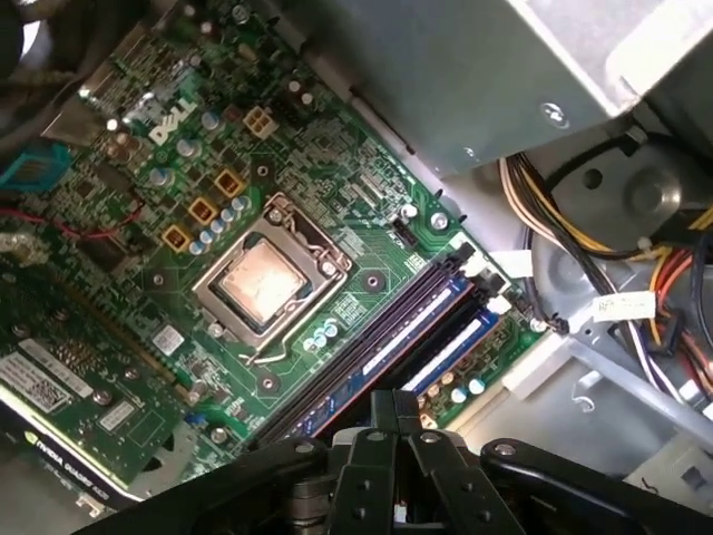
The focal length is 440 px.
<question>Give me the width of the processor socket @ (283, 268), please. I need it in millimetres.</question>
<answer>67 mm</answer>
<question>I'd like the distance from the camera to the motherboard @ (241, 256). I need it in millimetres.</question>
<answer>211 mm</answer>
